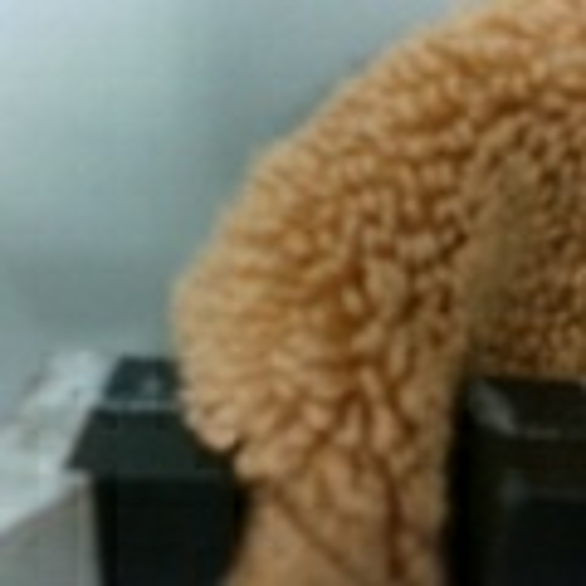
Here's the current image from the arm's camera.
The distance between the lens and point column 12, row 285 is 6.9 cm.
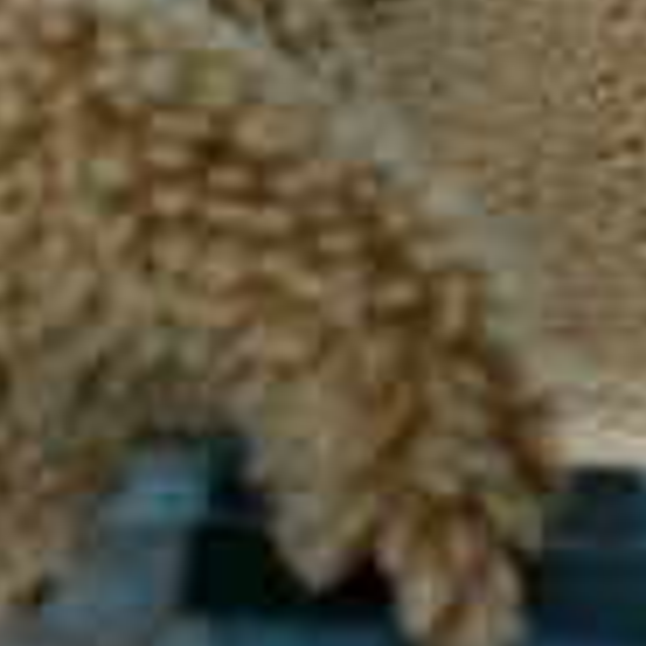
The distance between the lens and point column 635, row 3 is 12.3 cm.
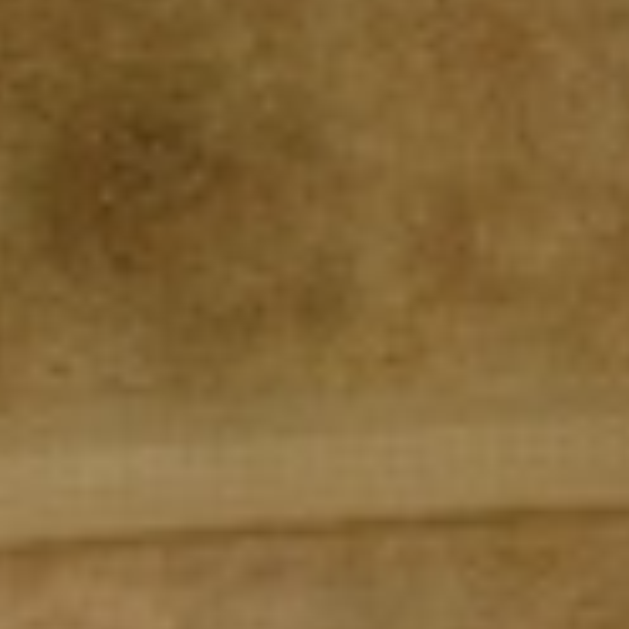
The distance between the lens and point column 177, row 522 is 30.3 cm.
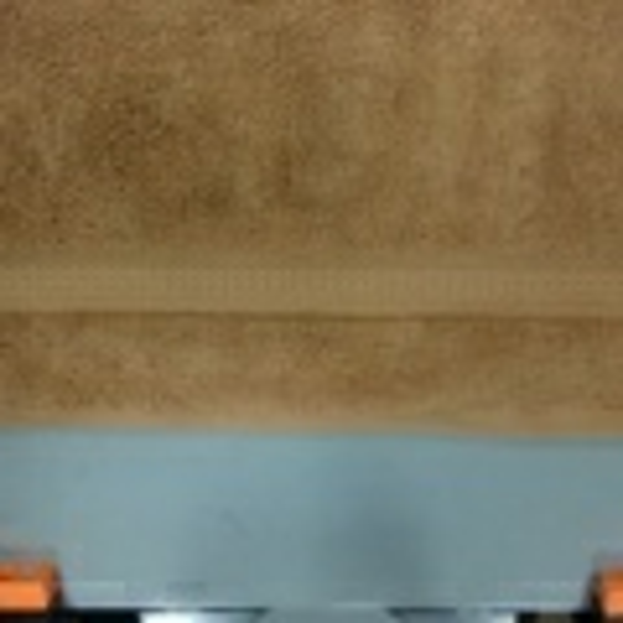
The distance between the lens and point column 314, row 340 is 32.9 cm.
